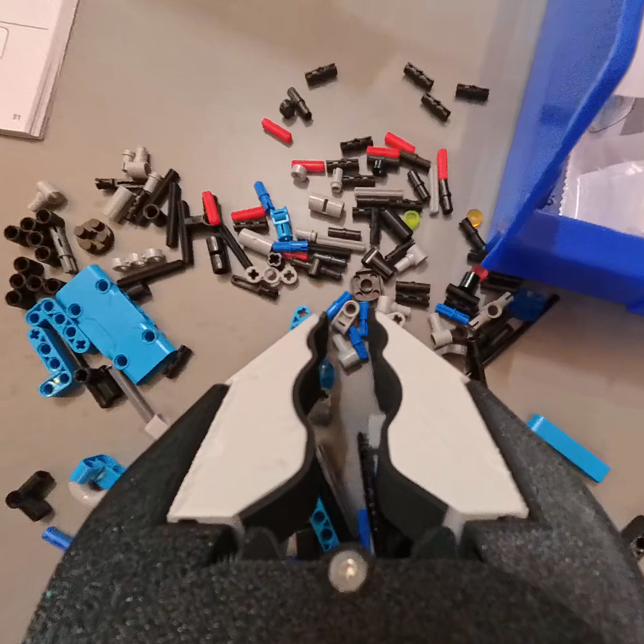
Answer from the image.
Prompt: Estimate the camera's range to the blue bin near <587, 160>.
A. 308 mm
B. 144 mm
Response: B.

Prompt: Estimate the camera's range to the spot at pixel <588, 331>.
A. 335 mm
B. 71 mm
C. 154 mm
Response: C.

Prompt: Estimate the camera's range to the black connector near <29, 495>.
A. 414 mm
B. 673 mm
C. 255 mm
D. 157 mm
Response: D.

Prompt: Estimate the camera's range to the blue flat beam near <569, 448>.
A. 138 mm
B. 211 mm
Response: A.

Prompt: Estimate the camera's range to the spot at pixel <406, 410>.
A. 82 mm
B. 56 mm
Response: A.

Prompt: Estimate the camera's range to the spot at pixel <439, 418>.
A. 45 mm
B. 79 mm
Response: B.

